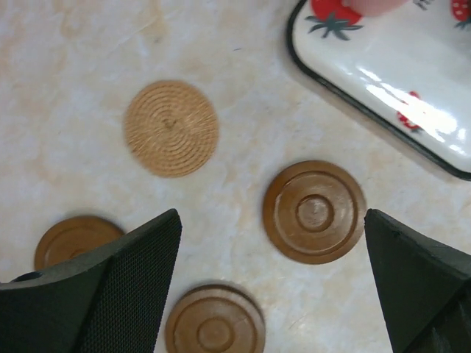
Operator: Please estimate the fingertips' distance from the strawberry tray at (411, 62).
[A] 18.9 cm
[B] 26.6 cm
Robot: B
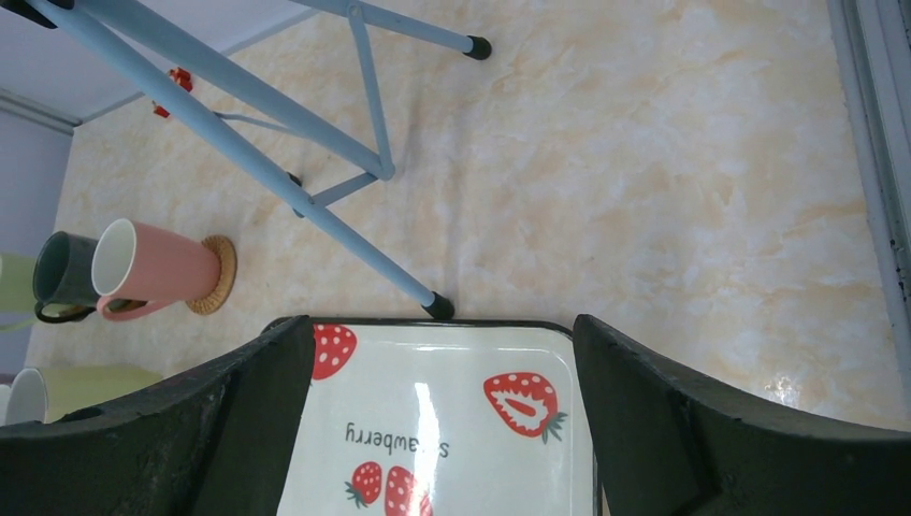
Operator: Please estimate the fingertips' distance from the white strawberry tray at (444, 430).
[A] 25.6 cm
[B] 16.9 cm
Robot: A
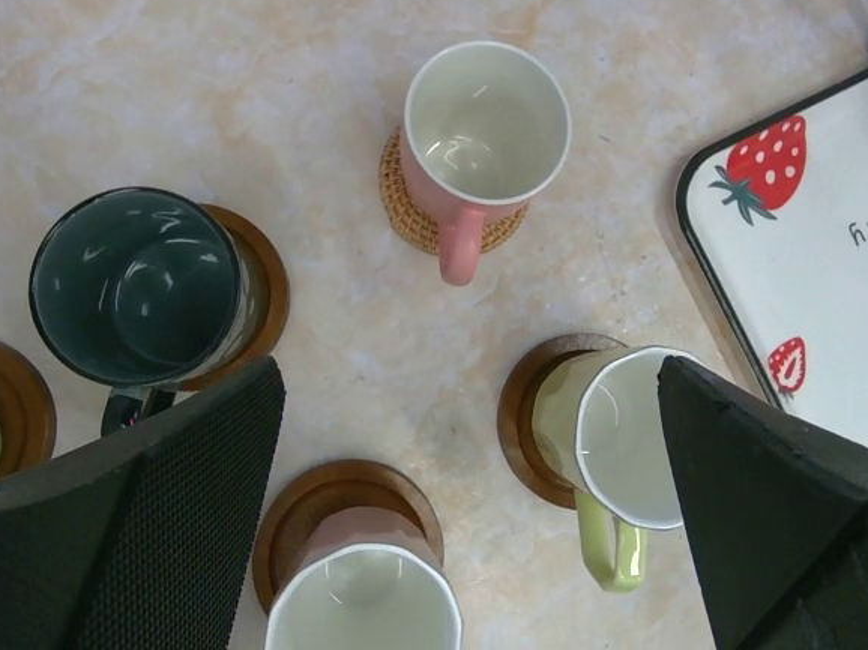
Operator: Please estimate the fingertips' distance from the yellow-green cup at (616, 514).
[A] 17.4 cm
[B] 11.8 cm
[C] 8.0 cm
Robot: A
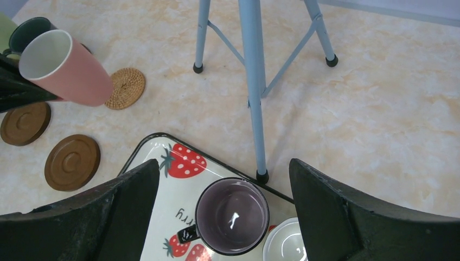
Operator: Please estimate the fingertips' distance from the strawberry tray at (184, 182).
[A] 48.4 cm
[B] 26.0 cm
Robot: B
